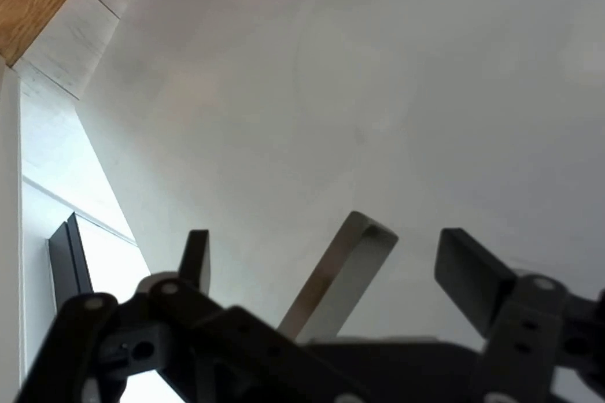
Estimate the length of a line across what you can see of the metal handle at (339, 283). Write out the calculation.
Physical size ≈ 2.3 cm
Edge pixels: (315, 268), (361, 297)
Size in pixels = √((361 − 315)² + (297 − 268)²) = 54 px
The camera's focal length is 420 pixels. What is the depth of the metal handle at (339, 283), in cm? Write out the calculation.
Distance = focal length × physical size ÷ size in pixels = 420 × 2.3 ÷ 54 = 17.9 cm
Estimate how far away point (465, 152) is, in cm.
22.0
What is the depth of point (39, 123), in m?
0.92
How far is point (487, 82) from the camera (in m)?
0.22
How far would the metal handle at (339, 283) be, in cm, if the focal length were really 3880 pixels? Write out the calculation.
Distance = focal length × physical size ÷ size in pixels = 3880 × 2.3 ÷ 54 = 165.3 cm
